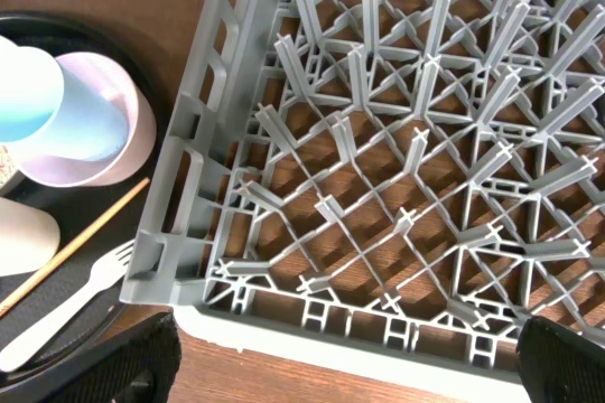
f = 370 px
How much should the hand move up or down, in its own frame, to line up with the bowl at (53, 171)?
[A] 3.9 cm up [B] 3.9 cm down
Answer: [B] 3.9 cm down
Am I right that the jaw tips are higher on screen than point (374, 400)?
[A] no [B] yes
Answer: [B] yes
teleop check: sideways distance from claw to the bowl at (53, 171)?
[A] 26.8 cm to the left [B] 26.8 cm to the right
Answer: [A] 26.8 cm to the left
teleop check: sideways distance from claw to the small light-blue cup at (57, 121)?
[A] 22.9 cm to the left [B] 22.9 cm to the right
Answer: [A] 22.9 cm to the left
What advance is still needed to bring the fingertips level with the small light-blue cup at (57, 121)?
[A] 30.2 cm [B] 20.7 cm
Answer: [B] 20.7 cm
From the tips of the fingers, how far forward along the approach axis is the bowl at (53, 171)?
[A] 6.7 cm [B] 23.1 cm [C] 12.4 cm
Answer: [B] 23.1 cm
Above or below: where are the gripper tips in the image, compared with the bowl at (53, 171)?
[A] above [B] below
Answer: [B] below
